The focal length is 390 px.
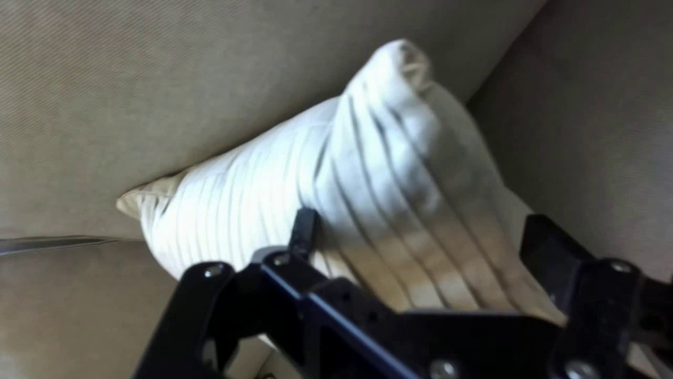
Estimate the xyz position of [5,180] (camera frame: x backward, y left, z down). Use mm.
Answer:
(-251, 217, -6)

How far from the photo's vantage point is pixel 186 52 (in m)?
0.20

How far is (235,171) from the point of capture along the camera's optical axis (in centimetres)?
22.1

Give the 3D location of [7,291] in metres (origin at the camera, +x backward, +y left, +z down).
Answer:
(-0.377, 0.324, 0.099)

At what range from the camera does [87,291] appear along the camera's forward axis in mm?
411

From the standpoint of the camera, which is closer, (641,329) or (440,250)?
(641,329)

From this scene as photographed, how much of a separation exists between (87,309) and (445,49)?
44.4 cm

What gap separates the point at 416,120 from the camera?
5.48 inches

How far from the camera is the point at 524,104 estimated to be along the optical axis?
0.36 m

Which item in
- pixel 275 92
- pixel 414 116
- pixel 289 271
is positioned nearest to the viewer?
pixel 289 271

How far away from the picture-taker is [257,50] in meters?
0.21

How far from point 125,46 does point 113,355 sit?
428 mm

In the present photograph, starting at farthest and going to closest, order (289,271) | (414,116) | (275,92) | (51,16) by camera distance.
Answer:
(275,92), (51,16), (414,116), (289,271)

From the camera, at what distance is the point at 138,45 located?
0.19 m

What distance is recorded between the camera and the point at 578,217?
0.34 m

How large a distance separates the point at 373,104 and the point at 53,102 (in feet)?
0.59

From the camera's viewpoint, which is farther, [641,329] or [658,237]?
[658,237]

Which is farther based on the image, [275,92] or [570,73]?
[570,73]

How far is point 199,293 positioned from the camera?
99 mm

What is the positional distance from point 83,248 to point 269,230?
30.4cm

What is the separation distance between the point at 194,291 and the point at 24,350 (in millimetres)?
463

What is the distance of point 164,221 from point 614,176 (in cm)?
35.4

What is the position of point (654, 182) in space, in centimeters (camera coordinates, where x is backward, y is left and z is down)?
(-30.3, -24.7, -0.6)
